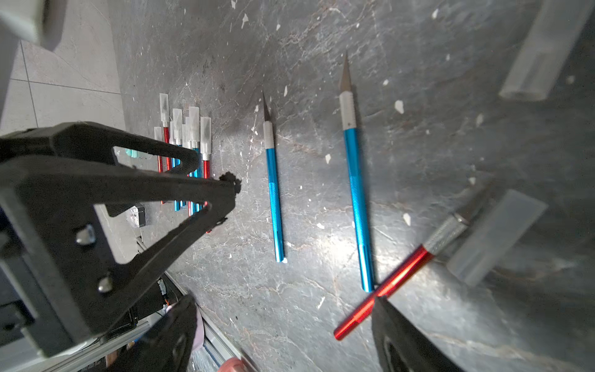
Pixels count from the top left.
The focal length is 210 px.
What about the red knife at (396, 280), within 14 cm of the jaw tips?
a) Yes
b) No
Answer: a
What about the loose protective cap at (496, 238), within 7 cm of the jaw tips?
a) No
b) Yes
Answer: a
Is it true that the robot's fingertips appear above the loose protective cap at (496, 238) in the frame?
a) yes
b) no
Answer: b
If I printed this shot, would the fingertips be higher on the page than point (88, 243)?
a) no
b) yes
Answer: a
